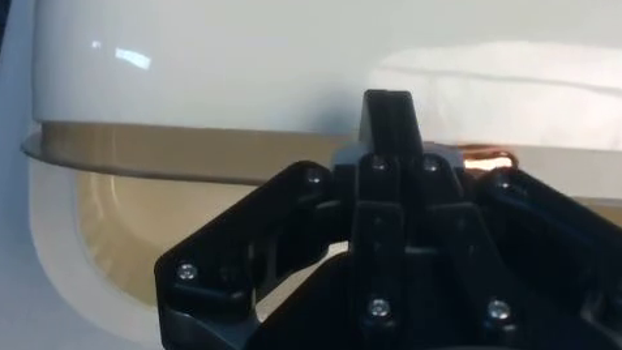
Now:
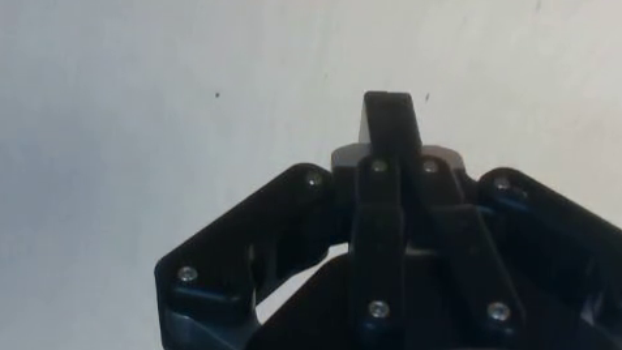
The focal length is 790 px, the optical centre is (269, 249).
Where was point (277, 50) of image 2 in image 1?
out of view
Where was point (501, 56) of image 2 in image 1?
out of view
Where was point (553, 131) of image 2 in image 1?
out of view
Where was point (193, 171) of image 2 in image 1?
out of view
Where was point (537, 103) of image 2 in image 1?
out of view
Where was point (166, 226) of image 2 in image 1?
out of view
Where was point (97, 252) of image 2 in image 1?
out of view
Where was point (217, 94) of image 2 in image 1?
out of view
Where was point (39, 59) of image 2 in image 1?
out of view
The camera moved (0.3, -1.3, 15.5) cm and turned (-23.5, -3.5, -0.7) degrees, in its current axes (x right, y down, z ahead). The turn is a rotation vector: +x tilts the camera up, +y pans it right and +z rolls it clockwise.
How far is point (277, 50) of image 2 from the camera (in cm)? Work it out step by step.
Match in image 1: out of view, so can't triangulate
Depth by eye ≈ 42.8 cm
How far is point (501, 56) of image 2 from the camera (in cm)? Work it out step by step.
Match in image 1: out of view, so can't triangulate
Depth by eye ≈ 42.9 cm
